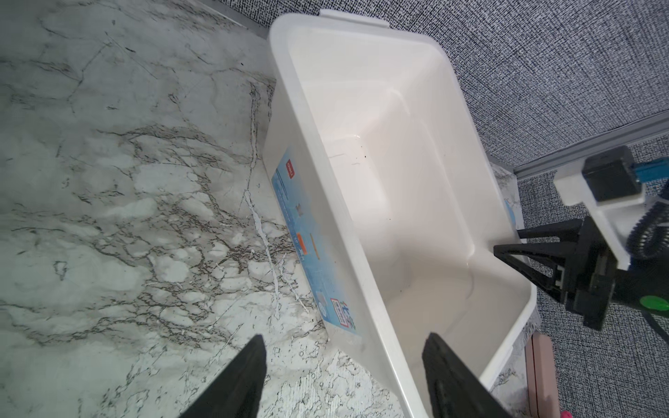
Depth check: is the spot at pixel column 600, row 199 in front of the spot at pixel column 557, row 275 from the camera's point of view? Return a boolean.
True
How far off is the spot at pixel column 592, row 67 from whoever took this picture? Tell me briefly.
I'd estimate 447 mm.
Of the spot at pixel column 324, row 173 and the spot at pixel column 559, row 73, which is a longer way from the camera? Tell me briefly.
That would be the spot at pixel column 559, row 73.
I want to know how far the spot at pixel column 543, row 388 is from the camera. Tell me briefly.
The spot at pixel column 543, row 388 sits about 502 mm away.
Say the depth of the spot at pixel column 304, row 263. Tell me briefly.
About 298 mm from the camera.
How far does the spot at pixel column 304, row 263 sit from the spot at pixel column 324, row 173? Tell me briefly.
About 158 mm.
